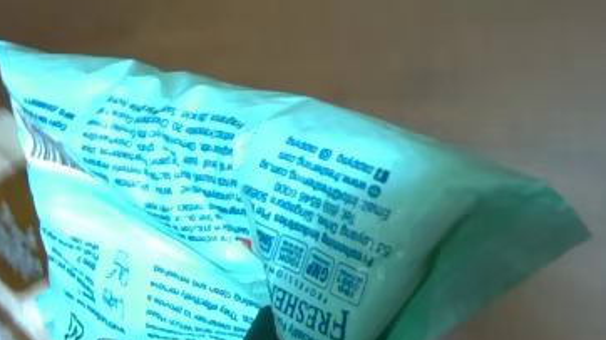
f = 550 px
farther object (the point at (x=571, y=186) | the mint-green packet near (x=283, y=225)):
the point at (x=571, y=186)
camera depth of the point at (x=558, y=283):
205 millimeters
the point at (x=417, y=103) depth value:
238 millimeters
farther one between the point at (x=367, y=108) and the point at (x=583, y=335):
the point at (x=367, y=108)
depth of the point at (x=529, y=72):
222 millimeters
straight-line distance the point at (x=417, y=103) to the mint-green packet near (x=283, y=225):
167 millimeters
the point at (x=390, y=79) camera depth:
245 millimeters
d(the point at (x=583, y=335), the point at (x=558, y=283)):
20 millimeters
